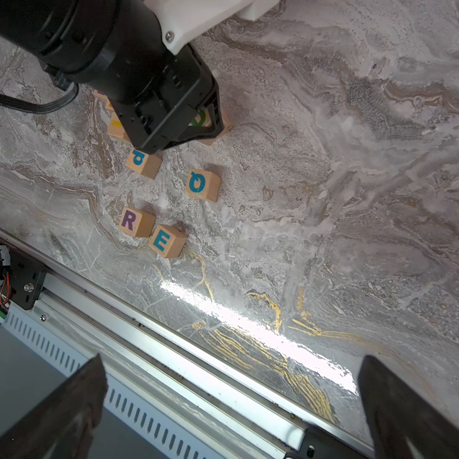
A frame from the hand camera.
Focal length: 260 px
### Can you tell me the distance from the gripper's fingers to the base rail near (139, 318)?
28.2 centimetres

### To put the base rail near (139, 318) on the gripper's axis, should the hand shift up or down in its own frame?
down

